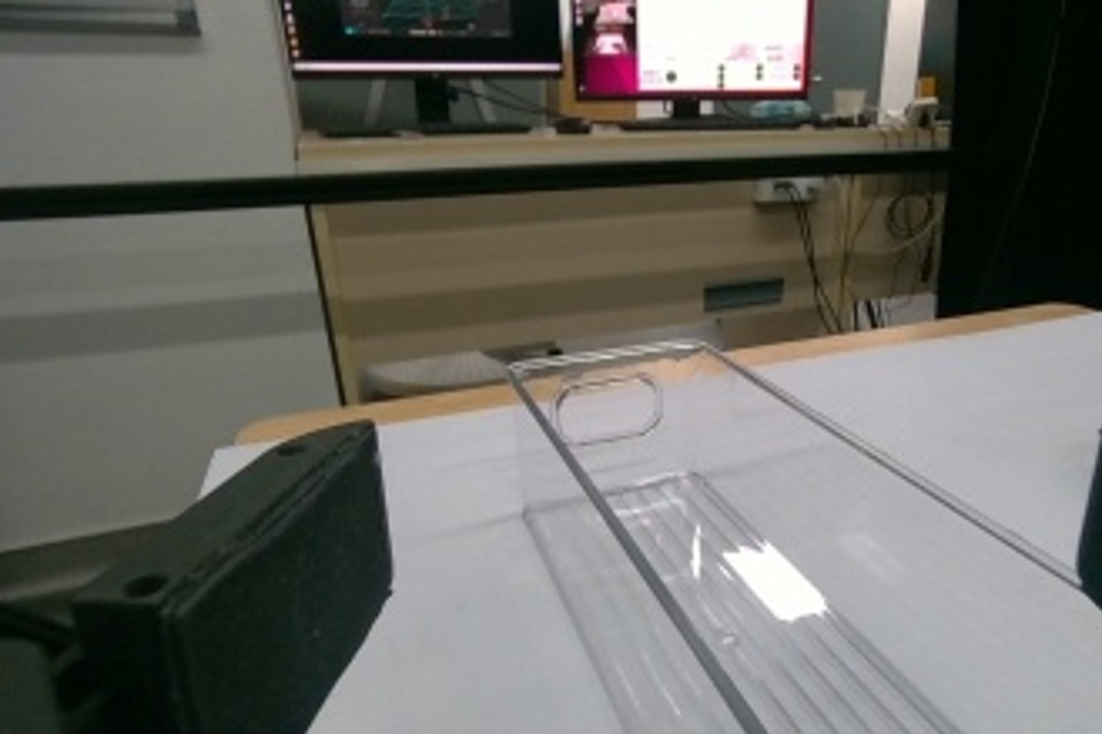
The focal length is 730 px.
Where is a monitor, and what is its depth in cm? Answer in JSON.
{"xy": [684, 51], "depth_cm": 179.0}
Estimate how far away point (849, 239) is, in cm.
175.3
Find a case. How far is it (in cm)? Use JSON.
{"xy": [852, 651], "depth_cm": 26.1}
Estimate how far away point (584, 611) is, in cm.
28.4
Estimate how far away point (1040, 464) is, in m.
0.397
